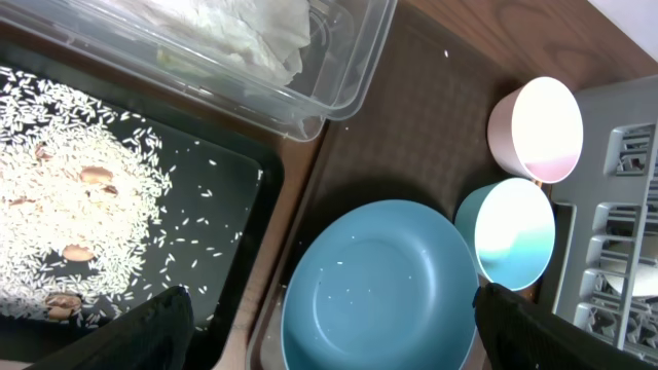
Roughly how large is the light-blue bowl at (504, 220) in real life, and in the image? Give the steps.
True span ≈ 11.5 cm
Opposite edges: (489, 186), (534, 281)
Span in the image = √((534 - 489)² + (281 - 186)²) = 105 px
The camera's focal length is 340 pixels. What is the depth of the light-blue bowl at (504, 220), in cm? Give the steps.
Depth = focal length × true span / span in the image = 340 × 11.5 / 105 = 37.2 cm
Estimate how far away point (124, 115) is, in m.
0.259
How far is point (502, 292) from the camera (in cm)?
8.4
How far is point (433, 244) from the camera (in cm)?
34.0
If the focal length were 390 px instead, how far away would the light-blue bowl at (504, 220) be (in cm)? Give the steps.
Depth = focal length × true span / span in the image = 390 × 11.5 / 105 = 42.7 cm
